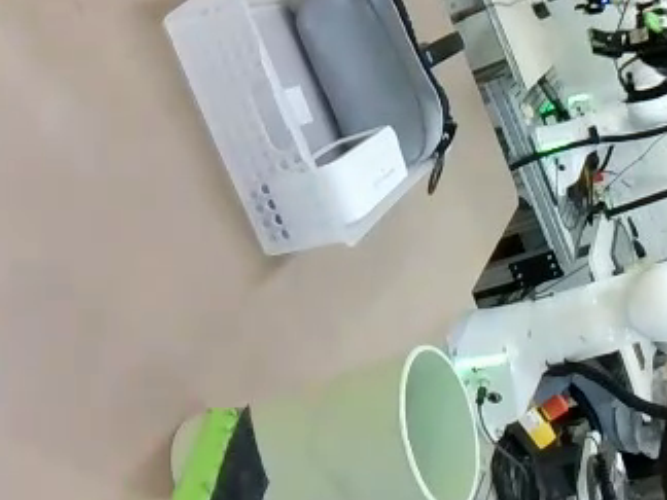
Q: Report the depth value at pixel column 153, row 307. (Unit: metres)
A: 0.443
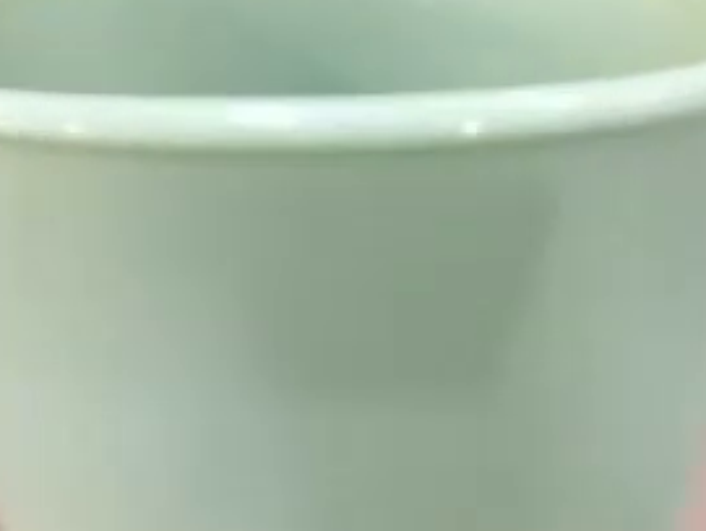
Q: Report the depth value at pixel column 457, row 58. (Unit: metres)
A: 0.117
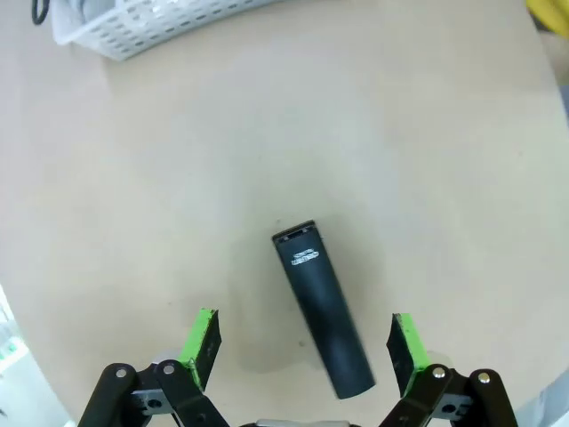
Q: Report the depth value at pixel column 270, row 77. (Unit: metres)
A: 0.192
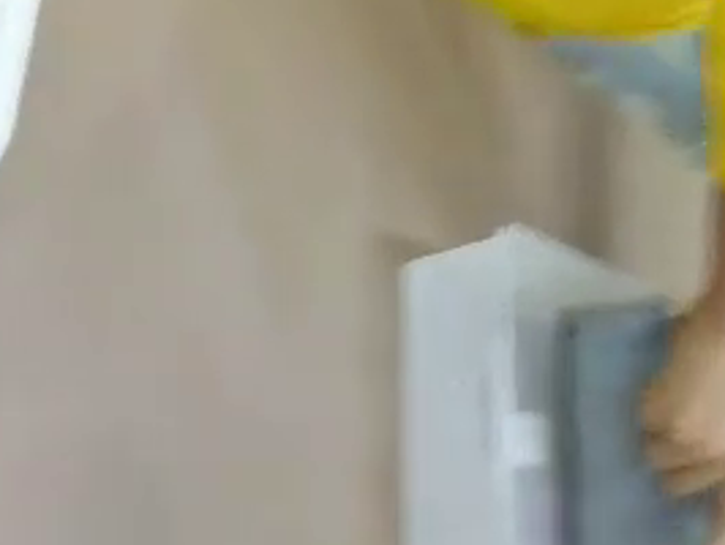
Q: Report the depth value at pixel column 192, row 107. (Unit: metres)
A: 0.466
